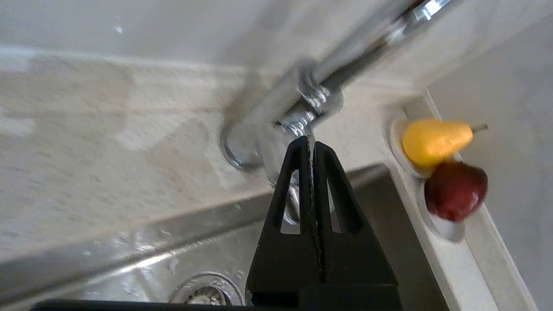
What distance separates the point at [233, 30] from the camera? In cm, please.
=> 22.7 centimeters.
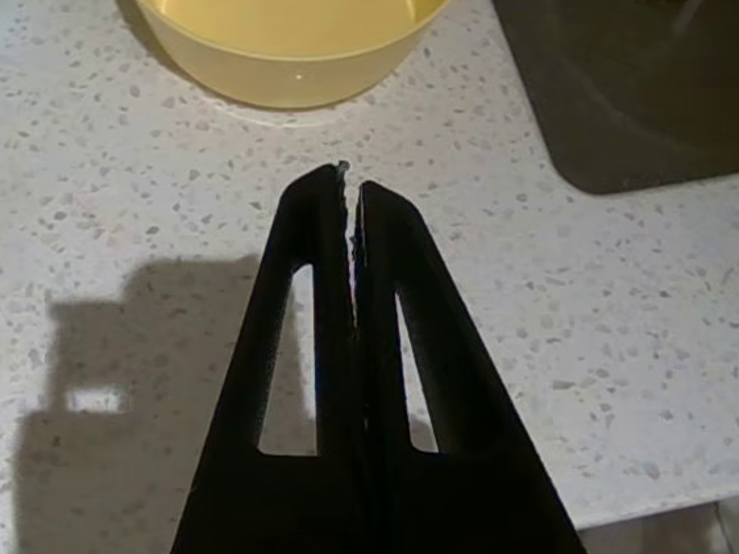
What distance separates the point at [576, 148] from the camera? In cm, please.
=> 32.8 centimeters.
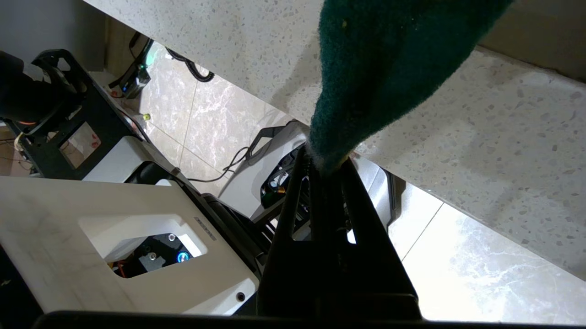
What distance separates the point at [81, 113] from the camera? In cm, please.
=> 44.1 centimeters.
